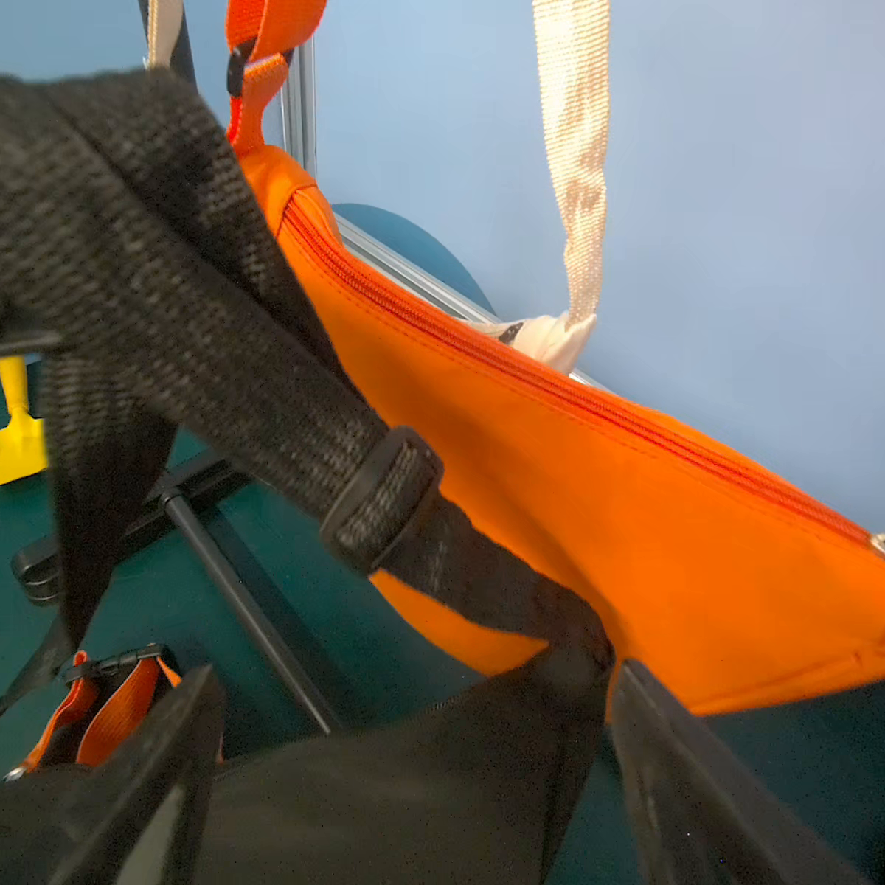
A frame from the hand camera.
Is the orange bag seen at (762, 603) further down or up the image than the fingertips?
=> up
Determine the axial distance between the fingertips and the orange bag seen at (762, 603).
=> about 7.2 cm
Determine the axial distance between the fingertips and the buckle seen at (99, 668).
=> about 17.3 cm
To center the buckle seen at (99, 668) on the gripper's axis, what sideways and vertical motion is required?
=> 21.4 cm to the left / 20.5 cm down
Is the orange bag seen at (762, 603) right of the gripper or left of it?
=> right
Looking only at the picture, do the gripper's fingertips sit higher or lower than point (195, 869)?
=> higher
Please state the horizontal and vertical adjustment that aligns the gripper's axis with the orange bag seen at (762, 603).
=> 12.5 cm to the right / 4.5 cm down
